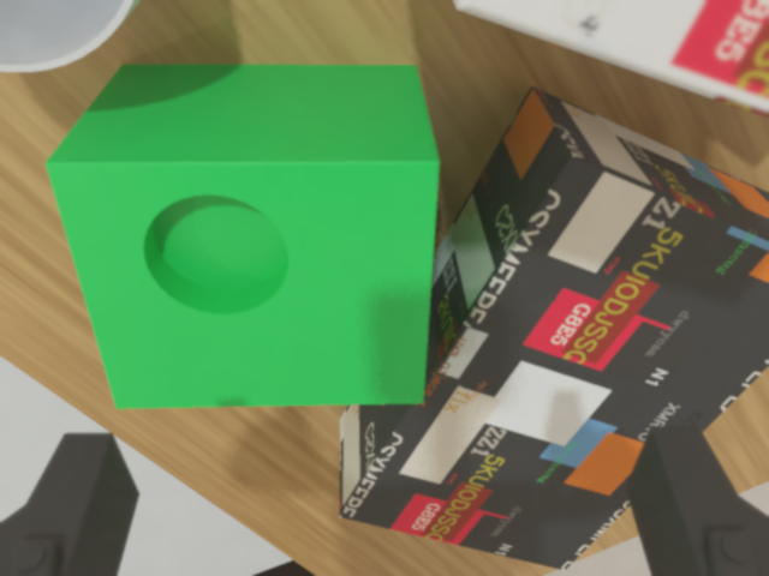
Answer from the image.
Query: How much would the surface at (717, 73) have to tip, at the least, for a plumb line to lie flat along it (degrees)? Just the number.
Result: 90
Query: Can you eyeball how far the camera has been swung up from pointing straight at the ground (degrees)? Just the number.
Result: 36
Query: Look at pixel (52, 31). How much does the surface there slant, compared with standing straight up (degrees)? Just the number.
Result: 2
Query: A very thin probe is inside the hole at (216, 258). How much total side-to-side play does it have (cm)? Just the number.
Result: 3.9
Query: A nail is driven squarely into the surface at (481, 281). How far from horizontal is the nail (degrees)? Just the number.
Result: 0
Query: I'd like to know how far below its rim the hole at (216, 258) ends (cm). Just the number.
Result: 1.2
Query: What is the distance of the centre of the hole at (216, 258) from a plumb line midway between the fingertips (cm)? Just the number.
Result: 4.2
